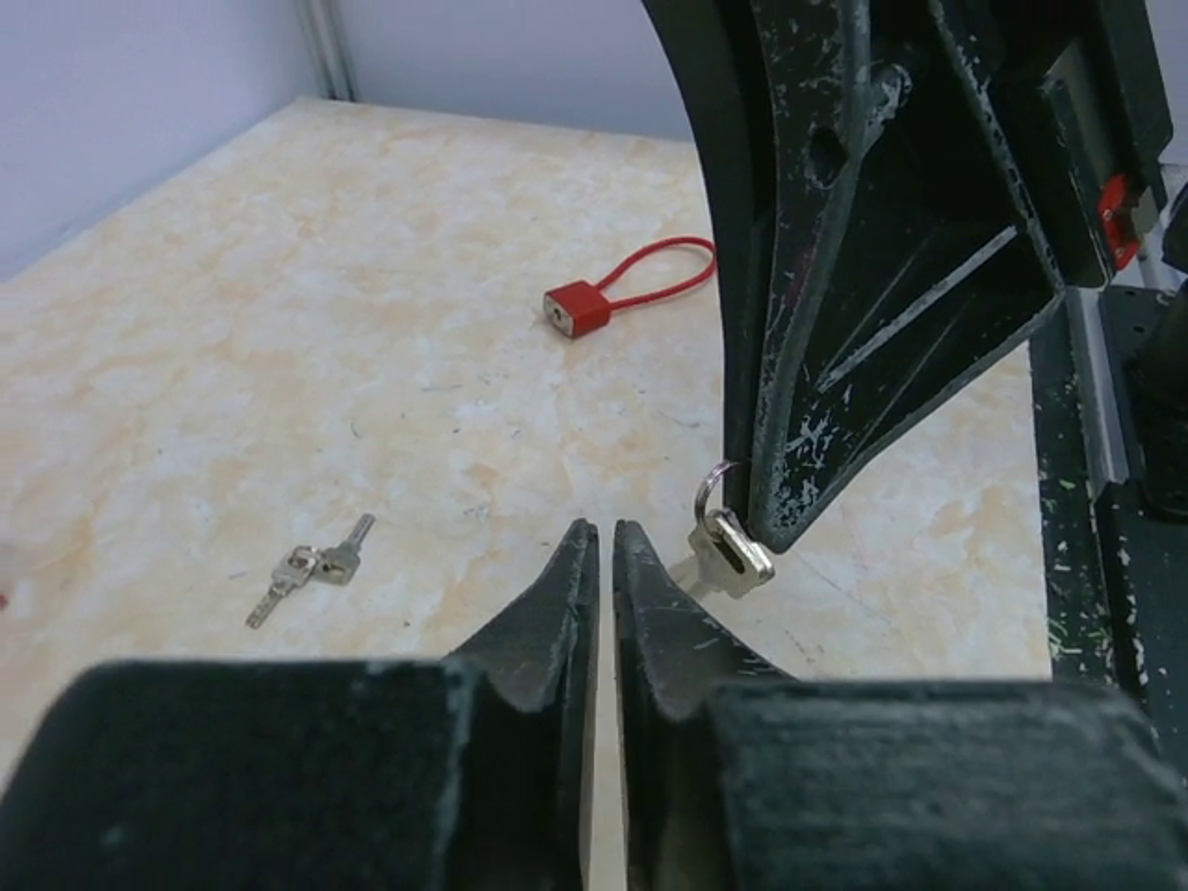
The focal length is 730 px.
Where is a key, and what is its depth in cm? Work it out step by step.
Location: (294, 570)
Endpoints: (249, 626), (312, 548)
Size in the image = sqrt((312 - 249)^2 + (626 - 548)^2) = 100 px
Actual size: about 4.4 cm
Distance = focal length * actual size / size in the image = 730 * 4.4 / 100 = 32.1 cm
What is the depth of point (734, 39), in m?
0.126
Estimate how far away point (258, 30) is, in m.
0.702
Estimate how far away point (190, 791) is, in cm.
3.1
